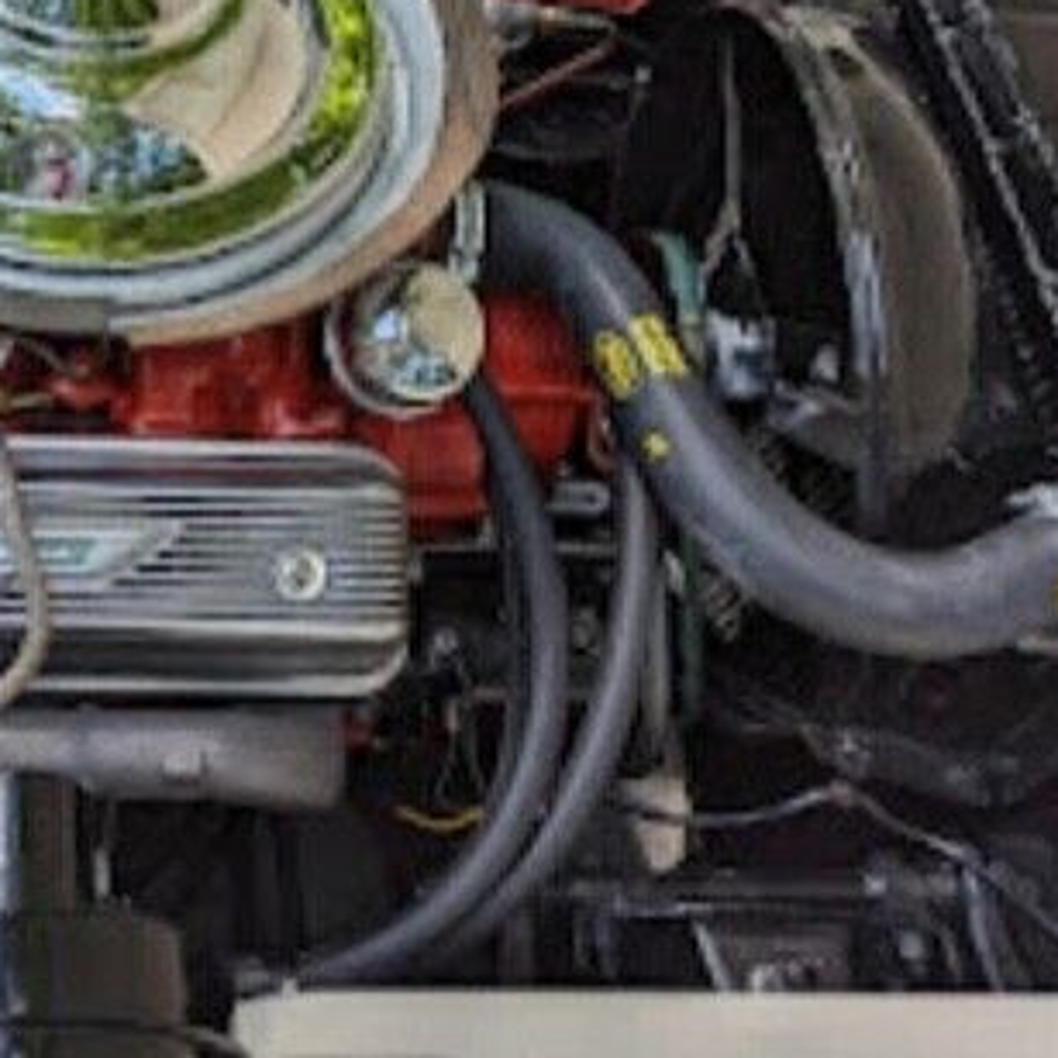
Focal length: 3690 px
Looking at the picture, what's the actual width of the black rubber hose @ x=763, y=508?
[1] 3cm
[2] 6cm
Answer: 2
How far is the chrome air cleaner from where the picture was taken?
[1] 318cm
[2] 218cm
[3] 678cm
[4] 464cm
Answer: 2
